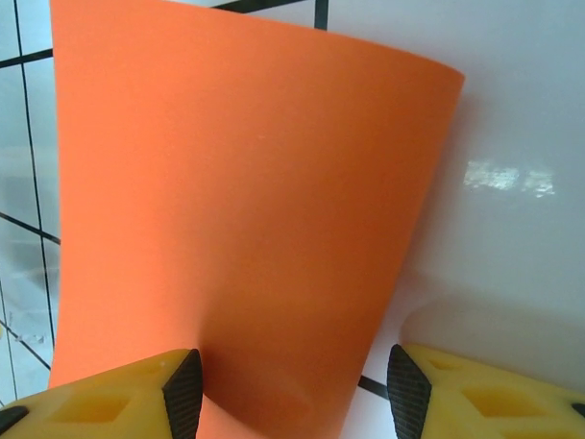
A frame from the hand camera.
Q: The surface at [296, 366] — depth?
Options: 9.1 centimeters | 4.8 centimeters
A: 9.1 centimeters
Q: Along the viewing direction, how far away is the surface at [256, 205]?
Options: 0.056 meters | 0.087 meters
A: 0.087 meters
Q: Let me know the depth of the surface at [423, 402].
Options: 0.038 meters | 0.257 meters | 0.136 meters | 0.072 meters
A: 0.072 meters
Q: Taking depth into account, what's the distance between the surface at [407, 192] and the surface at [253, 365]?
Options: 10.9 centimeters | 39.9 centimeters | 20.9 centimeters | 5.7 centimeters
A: 5.7 centimeters
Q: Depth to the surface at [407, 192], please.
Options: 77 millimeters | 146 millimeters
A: 77 millimeters
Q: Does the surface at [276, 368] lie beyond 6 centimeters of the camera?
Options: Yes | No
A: Yes
